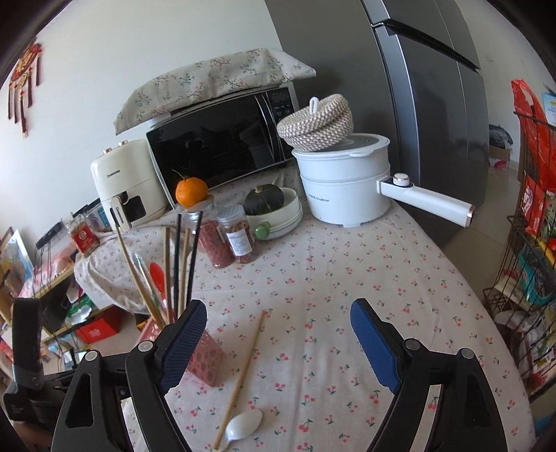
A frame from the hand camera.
Prompt: Is the spot at (337, 195) less than 0.3 m away from where the picture was taken?
Response: no

Prompt: Which one is deeper in the image, the spot at (248, 356) or the spot at (377, 182)? Use a full sentence.
Response: Comparing the spot at (377, 182) with the spot at (248, 356), the object at greater depth is the spot at (377, 182).

Prompt: What distance is the spot at (125, 339) from the camera at? Use a full sentence.
Response: The camera sees the spot at (125, 339) at a depth of 0.734 m.

Prompt: Which one is more distant from the lens: the spot at (394, 258) or the spot at (352, 343)? Use a full sentence.
Response: Depth comparison of the spot at (394, 258) and the spot at (352, 343): the farther is the spot at (394, 258).

Prompt: distance camera the spot at (434, 203)
Tell me briefly.
Response: The spot at (434, 203) is at a depth of 0.301 m.

Prompt: Roughly how far is the spot at (337, 195) from the spot at (248, 356) in the actual scene? Use a full sentence.
Response: From the spot at (337, 195) to the spot at (248, 356) it is 0.347 m.

